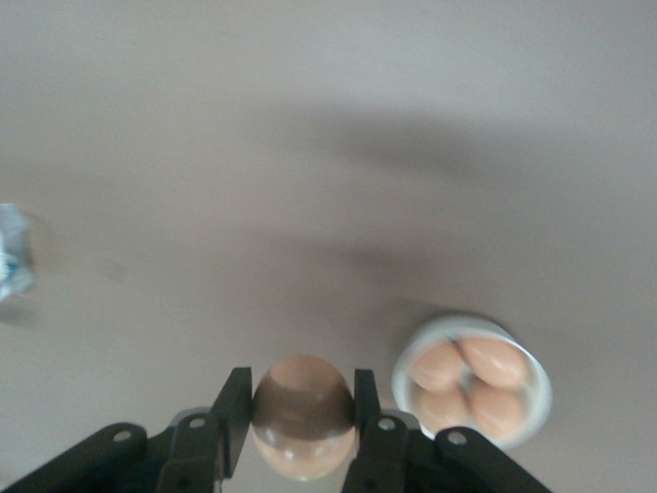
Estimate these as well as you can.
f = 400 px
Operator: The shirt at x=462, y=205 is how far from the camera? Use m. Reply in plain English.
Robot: The camera can't see the shirt from here.
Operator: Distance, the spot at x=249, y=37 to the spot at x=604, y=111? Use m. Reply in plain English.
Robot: Estimated: 0.267 m.
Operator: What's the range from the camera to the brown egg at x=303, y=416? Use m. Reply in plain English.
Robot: Approximately 0.144 m.
